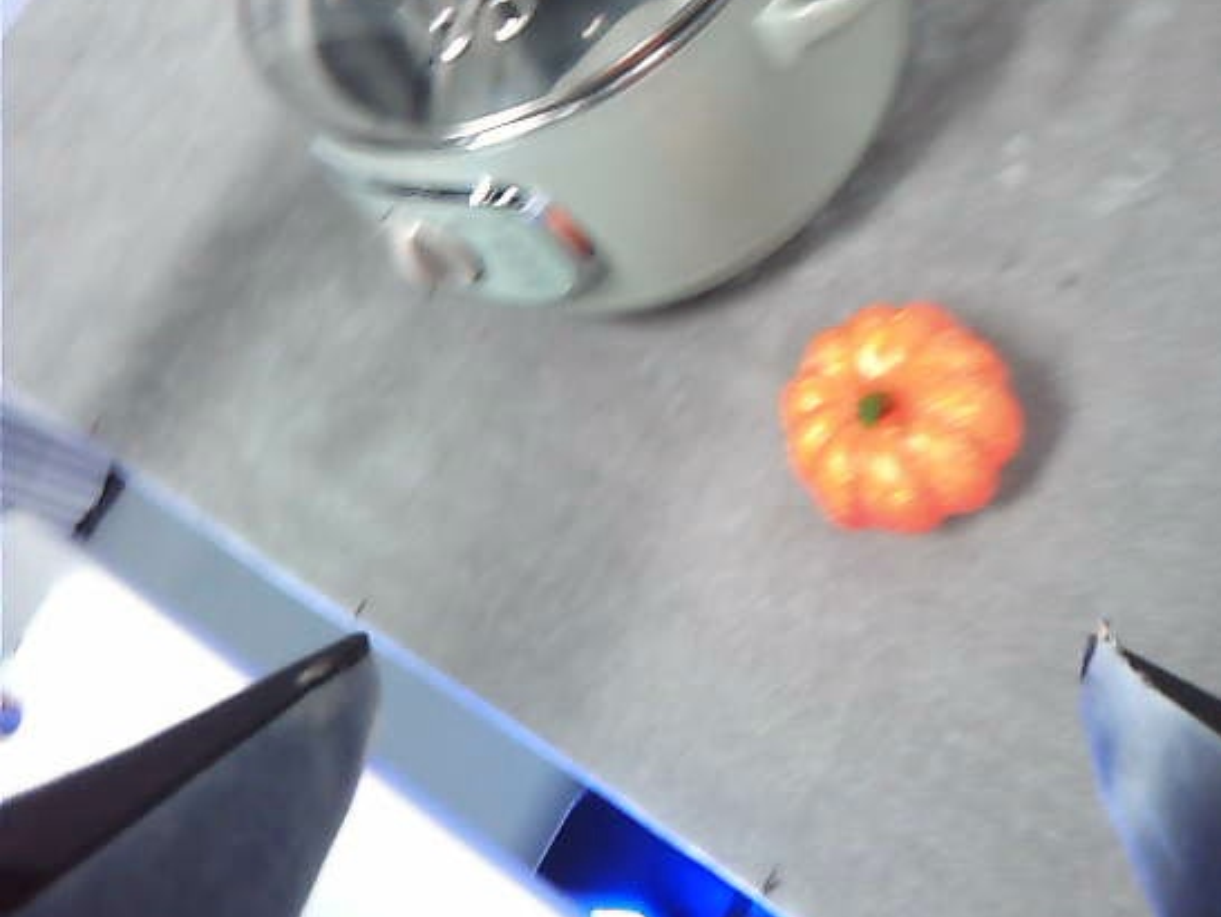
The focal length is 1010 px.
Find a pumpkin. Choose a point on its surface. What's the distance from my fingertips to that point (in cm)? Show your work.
Where the fingertips would meet: pixel (732, 661), depth ≈ 13.4 cm
Pumpkin: pixel (902, 414), depth ≈ 33.6 cm
Ahead = object depth − fingertip depth = 33.6 − 13.4 = 20.2 cm
Right of the fingertips ≈ 5.7 cm
Down from the fingertips ≈ -4.3 cm
Total distance = √(ahead² + right² + down²) = √(20.2² + 5.7² + (-4.3)²) = 21.4 cm
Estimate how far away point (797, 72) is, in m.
0.345
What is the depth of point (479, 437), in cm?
45.7
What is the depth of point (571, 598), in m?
0.414
